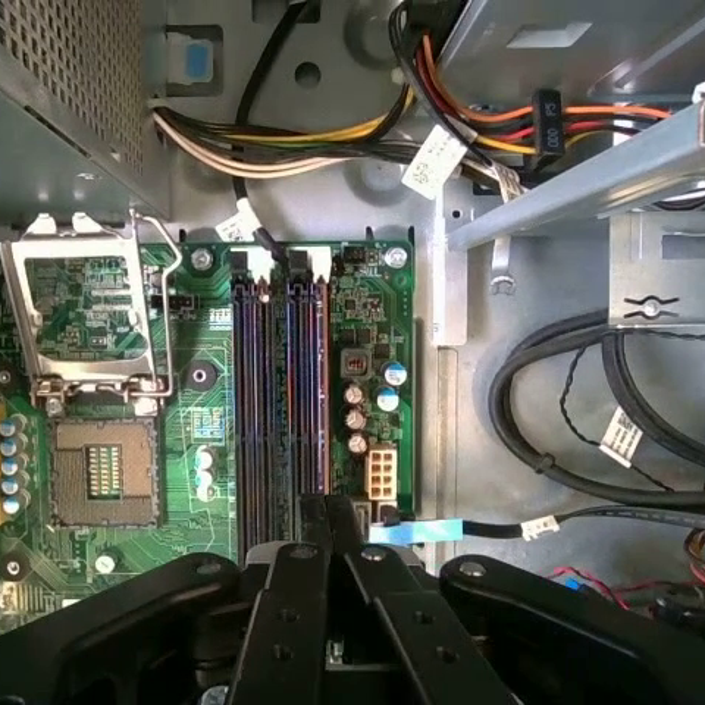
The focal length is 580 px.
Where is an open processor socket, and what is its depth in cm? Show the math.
Position in the image: (103, 464)
Endpoints: (105, 420), (105, 525)
Span in pixels = 525 - 420 = 105 px
Real span ≈ 4.0 cm
Depth = focal length × real span / span in pixels = 580 × 4.0 / 105 = 22.1 cm
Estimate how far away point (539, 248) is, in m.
0.229
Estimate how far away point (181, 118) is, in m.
0.199
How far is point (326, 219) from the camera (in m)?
0.225
